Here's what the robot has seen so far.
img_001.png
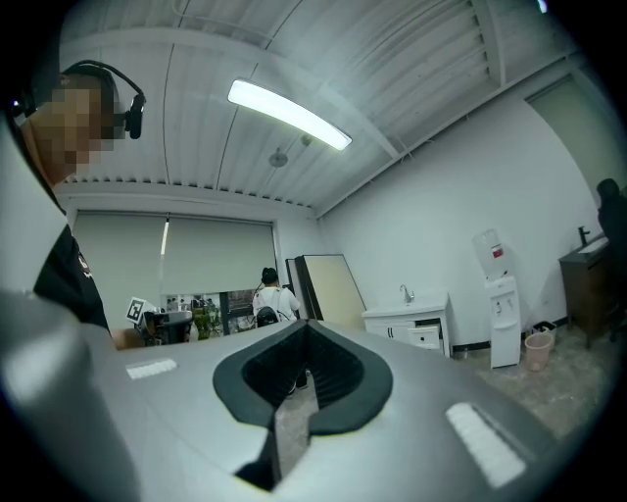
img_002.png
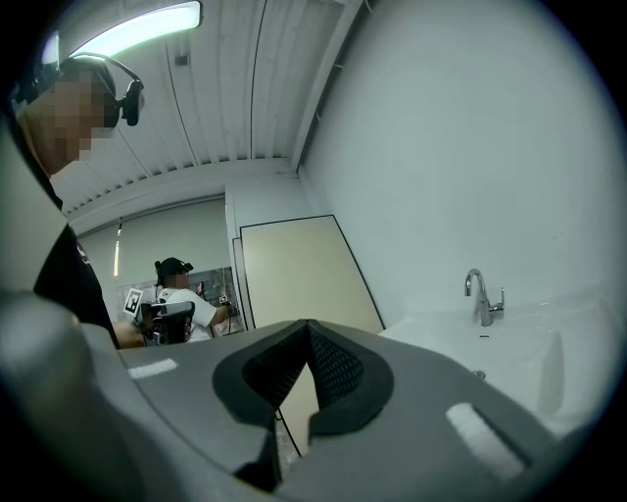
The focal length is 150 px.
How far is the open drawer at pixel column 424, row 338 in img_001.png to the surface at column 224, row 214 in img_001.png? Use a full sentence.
Between the open drawer at pixel column 424, row 338 in img_001.png and the surface at column 224, row 214 in img_001.png, the distance is 312 centimetres.
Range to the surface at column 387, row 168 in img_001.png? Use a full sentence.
Measured from the camera, the surface at column 387, row 168 in img_001.png is 210 centimetres away.
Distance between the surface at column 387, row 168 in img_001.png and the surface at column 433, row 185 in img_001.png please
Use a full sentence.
The estimated distance from the surface at column 433, row 185 in img_001.png to the surface at column 387, row 168 in img_001.png is 81 centimetres.
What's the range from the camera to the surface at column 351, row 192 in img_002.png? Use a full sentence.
The distance from the camera to the surface at column 351, row 192 in img_002.png comes out to 118 centimetres.
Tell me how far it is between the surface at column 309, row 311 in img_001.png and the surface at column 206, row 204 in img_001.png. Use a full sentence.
A string stretched from the surface at column 309, row 311 in img_001.png to the surface at column 206, row 204 in img_001.png would measure 231 centimetres.
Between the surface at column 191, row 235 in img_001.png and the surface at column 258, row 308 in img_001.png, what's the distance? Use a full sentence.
The Euclidean distance from the surface at column 191, row 235 in img_001.png to the surface at column 258, row 308 in img_001.png measures 155 centimetres.
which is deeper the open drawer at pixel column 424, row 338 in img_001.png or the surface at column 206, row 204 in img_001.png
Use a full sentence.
Of the pair the open drawer at pixel column 424, row 338 in img_001.png and the surface at column 206, row 204 in img_001.png, the one farther out is the surface at column 206, row 204 in img_001.png.
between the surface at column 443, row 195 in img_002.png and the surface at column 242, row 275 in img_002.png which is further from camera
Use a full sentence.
When the surface at column 443, row 195 in img_002.png and the surface at column 242, row 275 in img_002.png are compared by camera distance, the farther is the surface at column 242, row 275 in img_002.png.
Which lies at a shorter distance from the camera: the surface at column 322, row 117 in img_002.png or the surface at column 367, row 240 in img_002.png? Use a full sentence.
When the surface at column 322, row 117 in img_002.png and the surface at column 367, row 240 in img_002.png are compared by distance to the camera, the closer is the surface at column 367, row 240 in img_002.png.
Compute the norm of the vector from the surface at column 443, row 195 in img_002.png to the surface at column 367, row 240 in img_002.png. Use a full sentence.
The 3D distance between the surface at column 443, row 195 in img_002.png and the surface at column 367, row 240 in img_002.png comes to 62 centimetres.
